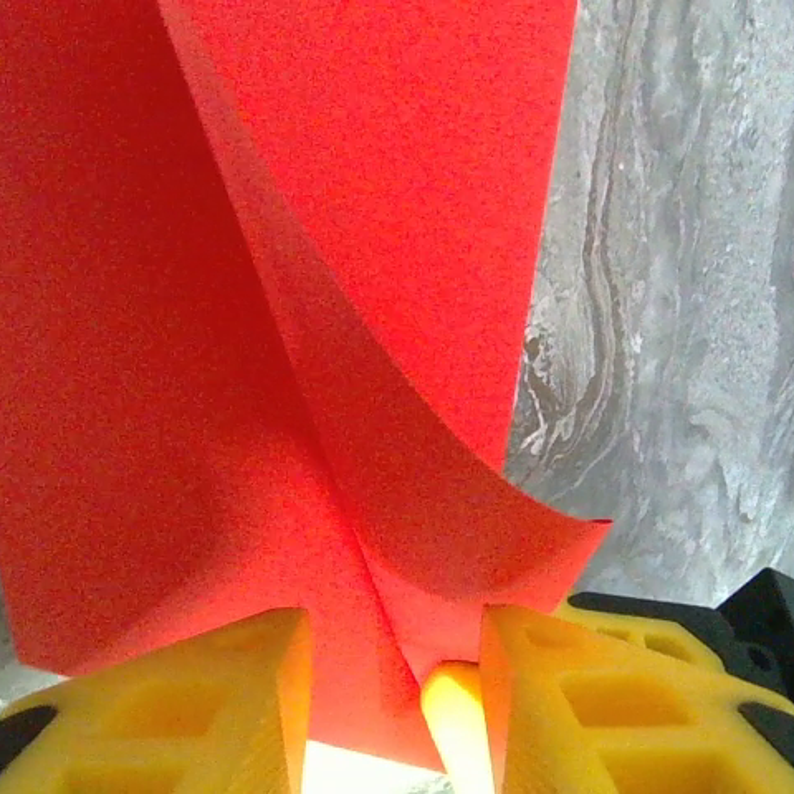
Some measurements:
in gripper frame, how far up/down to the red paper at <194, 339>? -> up 4.1 cm
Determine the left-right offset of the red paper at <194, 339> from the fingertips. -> left 2.7 cm
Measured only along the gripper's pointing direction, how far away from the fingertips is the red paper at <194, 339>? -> roughly 1.2 cm
